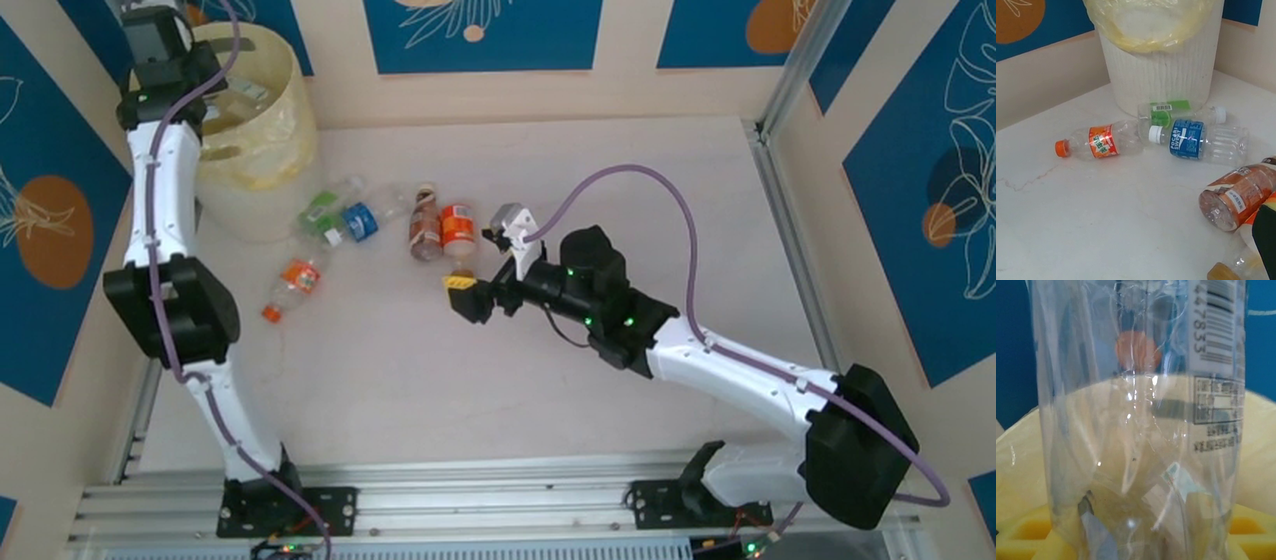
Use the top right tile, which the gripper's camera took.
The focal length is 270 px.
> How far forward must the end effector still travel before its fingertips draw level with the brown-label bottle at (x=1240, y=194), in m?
0.184
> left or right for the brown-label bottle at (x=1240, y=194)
right
